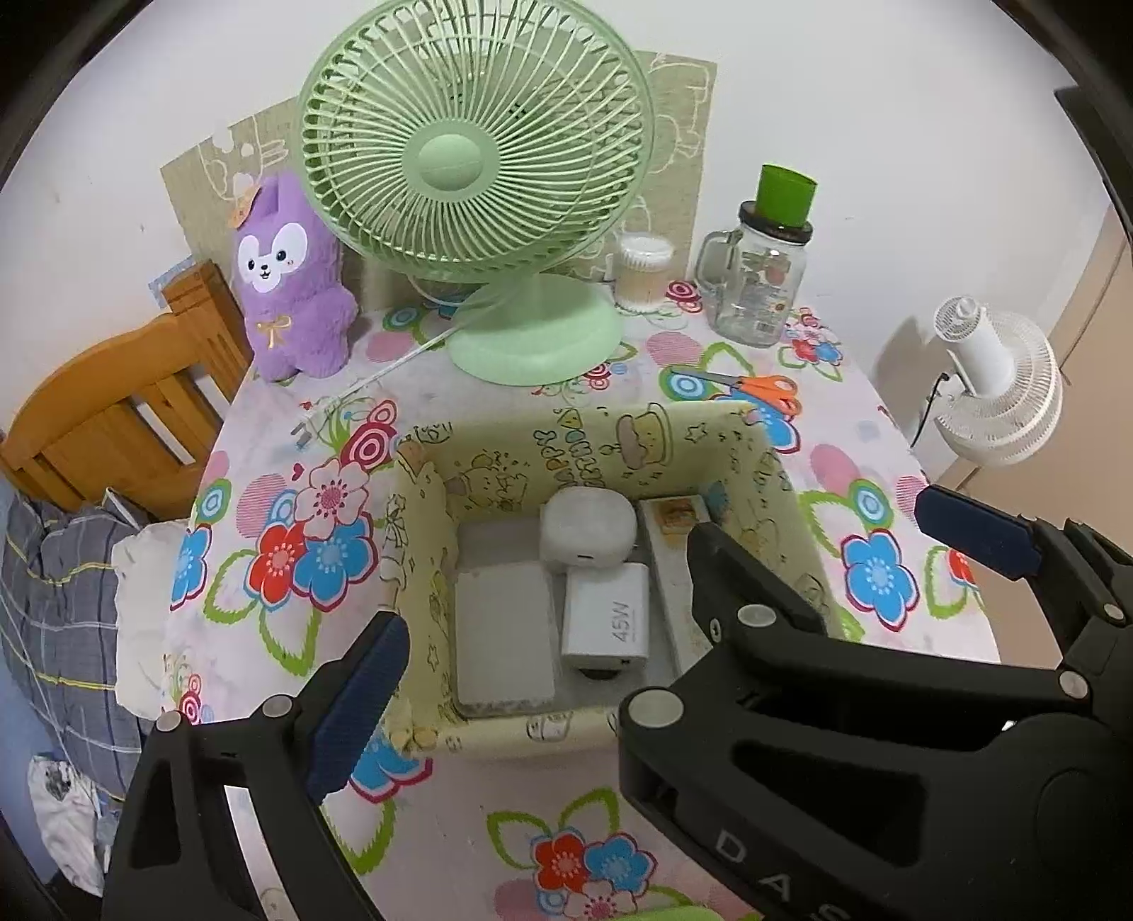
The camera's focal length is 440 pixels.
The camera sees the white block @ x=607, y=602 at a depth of 23 centimetres.
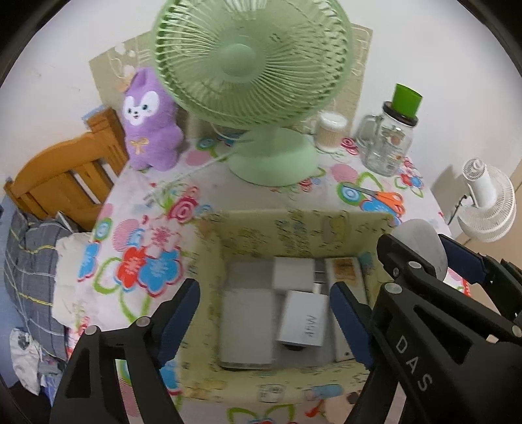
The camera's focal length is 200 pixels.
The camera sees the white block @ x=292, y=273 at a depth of 21 centimetres.
